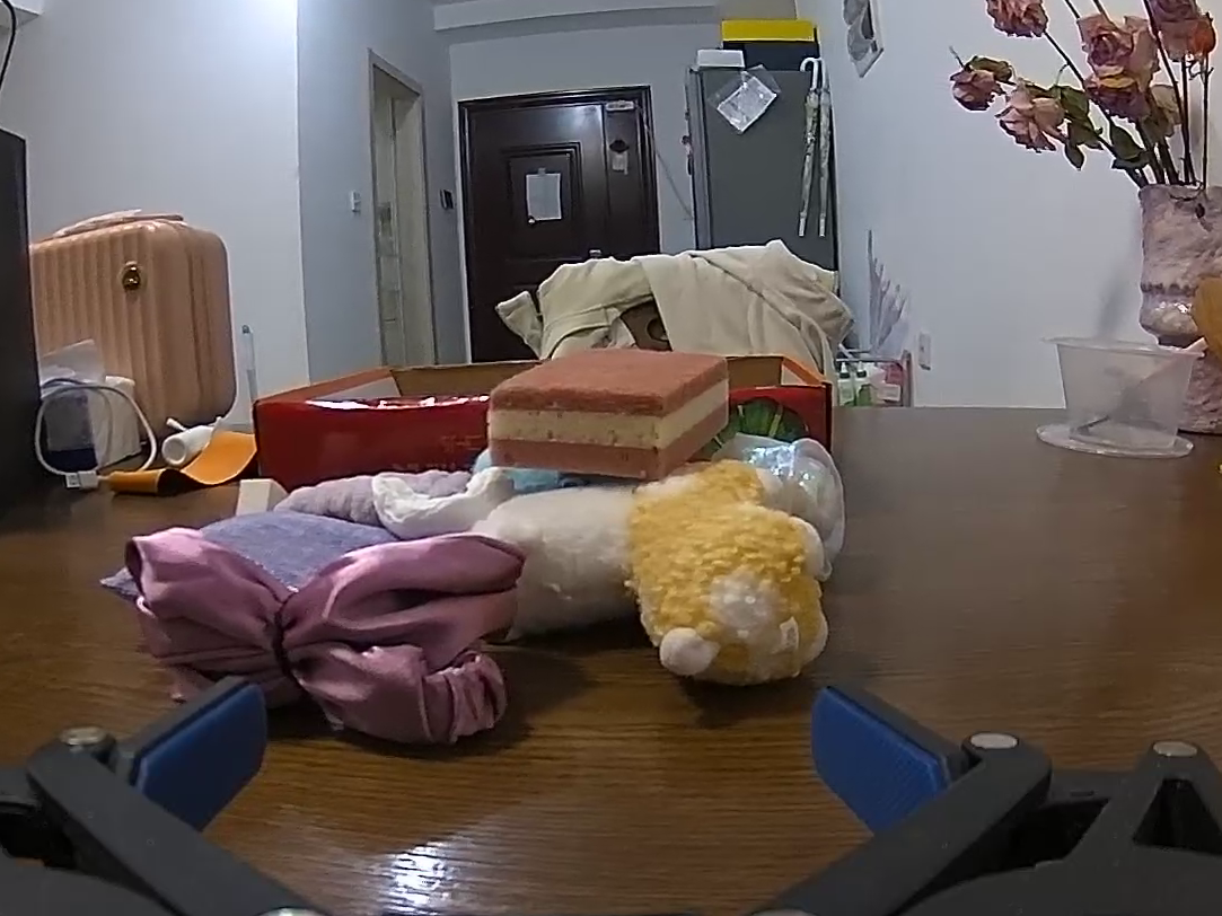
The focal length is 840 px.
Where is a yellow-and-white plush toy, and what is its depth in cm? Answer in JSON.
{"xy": [730, 573], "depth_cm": 23.7}
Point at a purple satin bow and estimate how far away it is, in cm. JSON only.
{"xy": [379, 640], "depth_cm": 22.8}
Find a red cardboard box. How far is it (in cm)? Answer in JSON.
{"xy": [372, 421], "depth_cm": 46.4}
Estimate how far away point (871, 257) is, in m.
2.486
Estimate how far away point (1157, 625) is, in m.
0.259
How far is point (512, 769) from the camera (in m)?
0.216
